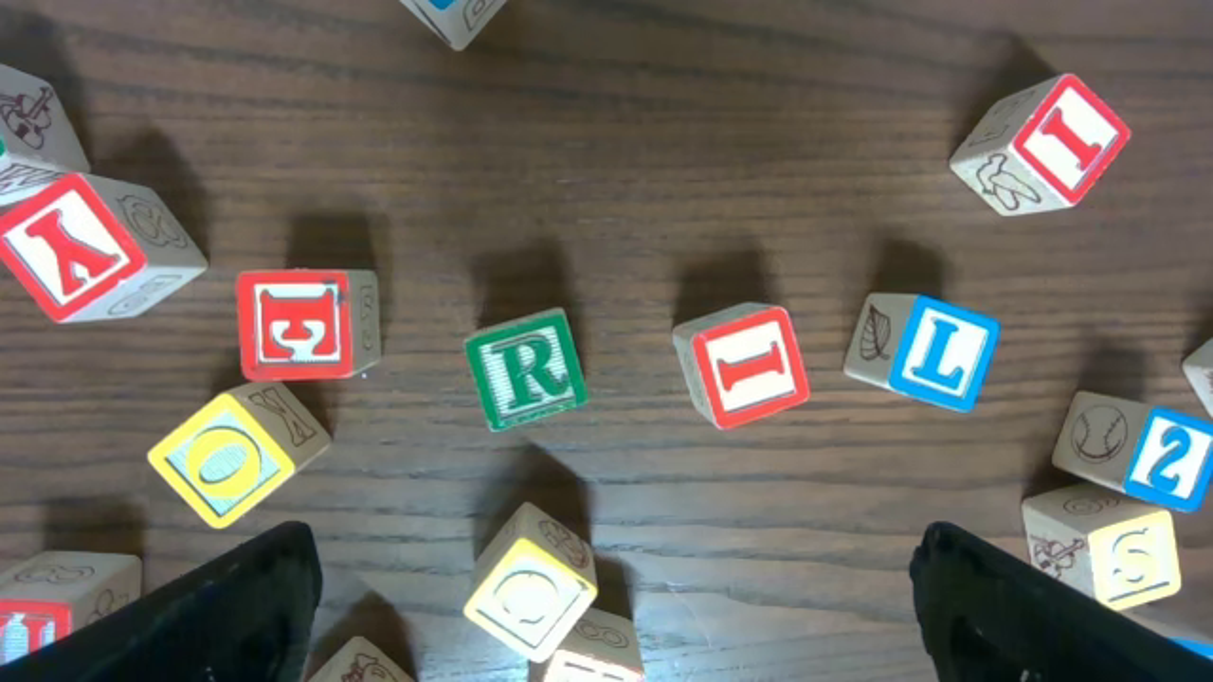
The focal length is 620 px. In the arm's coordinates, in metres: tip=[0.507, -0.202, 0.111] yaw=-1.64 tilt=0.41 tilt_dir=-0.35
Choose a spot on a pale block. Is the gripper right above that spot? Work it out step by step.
Pale block: pixel (1102, 537)
Spot straight below the gripper: (567, 419)
Offset right in the image ≈ 0.175 m
Offset up in the image ≈ -0.036 m
Image right, in the arm's axes = (cos(yaw), sin(yaw)) = (cos(-1.64), sin(-1.64)) = (-0.069, -0.998)
Image up, in the arm's axes = (-sin(yaw), cos(yaw)) = (0.998, -0.069)
Move = offset right * image right + offset up * image up = 0.175 * (-0.069, -0.998) + (-0.036) * (0.998, -0.069) = (-0.048, -0.172) m
Target = tip + move = (0.507, -0.202) + (-0.048, -0.172) = (0.459, -0.374) m
Distance to move = sqrt((-0.048)^2 + (-0.172)^2) = 0.179 m
Lined up (within 0.02 m)? 0.179 >= 0.02, so no
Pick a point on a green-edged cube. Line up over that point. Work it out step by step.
Green-edged cube: pixel (527, 376)
Spot straight below the gripper: (567, 419)
Offset right in the image ≈ -0.012 m
Offset up in the image ≈ 0.018 m
Image right, in the arm's axes = (cos(yaw), sin(yaw)) = (cos(-1.64), sin(-1.64)) = (-0.069, -0.998)
Image up, in the arm's axes = (-sin(yaw), cos(yaw)) = (0.998, -0.069)
Move = offset right * image right + offset up * image up = -0.012 * (-0.069, -0.998) + 0.018 * (0.998, -0.069) = (0.019, 0.011) m
Target = tip + move = (0.507, -0.202) + (0.019, 0.011) = (0.526, -0.191) m
Distance to move = sqrt(0.019^2 + 0.011^2) = 0.022 m
Lined up to begin with (within 0.02 m)? 0.022 >= 0.02, so no
